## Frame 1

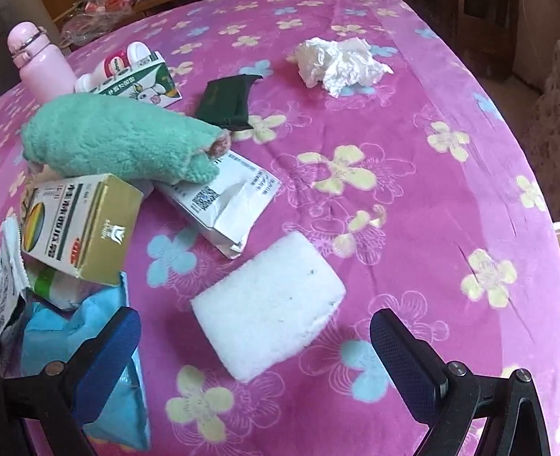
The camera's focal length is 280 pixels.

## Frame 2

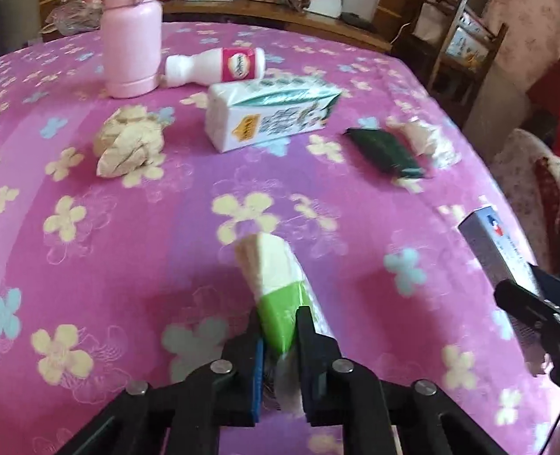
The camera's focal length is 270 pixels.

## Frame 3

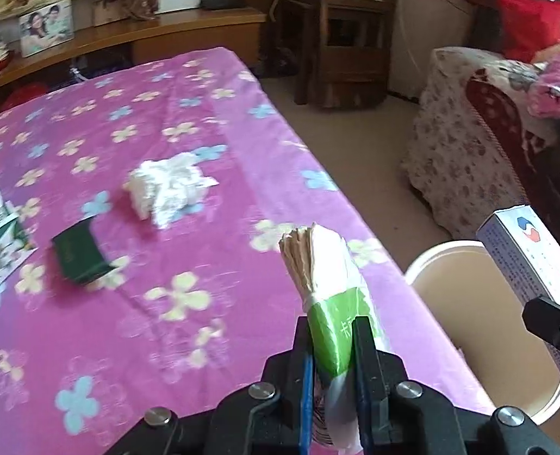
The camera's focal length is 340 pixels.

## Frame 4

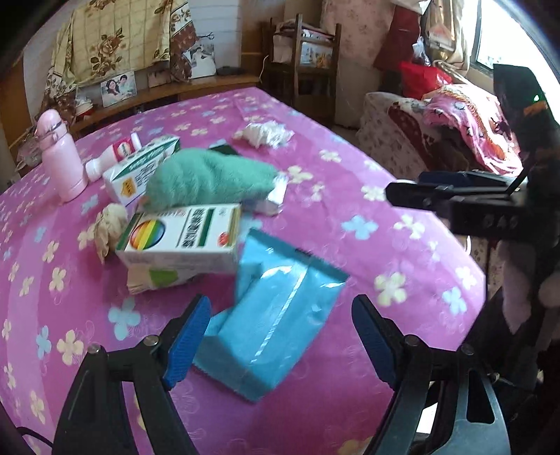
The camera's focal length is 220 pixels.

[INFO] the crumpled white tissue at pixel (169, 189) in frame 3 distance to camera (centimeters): 28.8
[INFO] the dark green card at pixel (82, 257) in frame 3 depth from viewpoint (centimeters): 23.6
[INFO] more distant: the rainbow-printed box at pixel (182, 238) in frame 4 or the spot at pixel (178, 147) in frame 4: spot at pixel (178, 147) in frame 4
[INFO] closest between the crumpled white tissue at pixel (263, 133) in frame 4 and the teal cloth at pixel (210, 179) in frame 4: teal cloth
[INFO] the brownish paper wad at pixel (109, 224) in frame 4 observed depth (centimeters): 15.6
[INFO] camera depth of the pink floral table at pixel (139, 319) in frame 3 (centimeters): 22.4
